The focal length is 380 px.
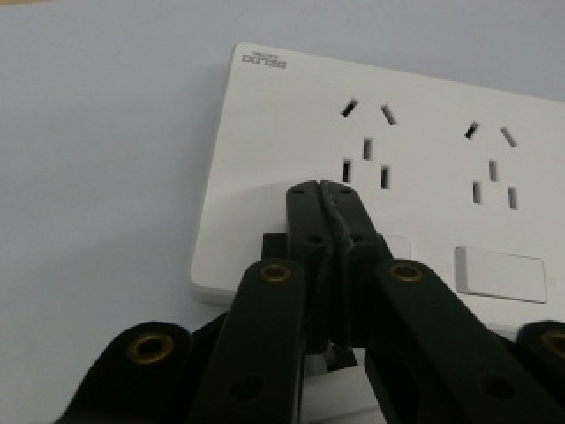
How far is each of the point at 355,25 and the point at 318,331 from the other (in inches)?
5.78

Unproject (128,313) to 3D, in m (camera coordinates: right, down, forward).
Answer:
(-0.049, 0.032, 0.123)

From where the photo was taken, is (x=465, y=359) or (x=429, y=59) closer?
(x=465, y=359)

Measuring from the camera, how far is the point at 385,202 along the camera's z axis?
118mm

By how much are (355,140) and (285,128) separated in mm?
23

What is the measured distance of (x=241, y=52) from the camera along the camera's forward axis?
0.429 ft

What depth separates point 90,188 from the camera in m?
0.135

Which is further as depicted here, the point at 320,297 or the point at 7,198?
the point at 7,198

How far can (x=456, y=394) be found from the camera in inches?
1.85

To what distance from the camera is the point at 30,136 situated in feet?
0.457

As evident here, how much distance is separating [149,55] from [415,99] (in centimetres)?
10.6

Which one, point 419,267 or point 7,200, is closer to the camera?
point 419,267

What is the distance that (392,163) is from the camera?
12.3 centimetres

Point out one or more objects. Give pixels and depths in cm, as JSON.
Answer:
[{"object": "white power strip", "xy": [449, 159], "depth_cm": 12.6}]

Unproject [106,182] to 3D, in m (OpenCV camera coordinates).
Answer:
(-0.062, -0.010, 0.136)

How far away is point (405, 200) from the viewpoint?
119 millimetres

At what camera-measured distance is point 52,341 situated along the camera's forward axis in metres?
0.118
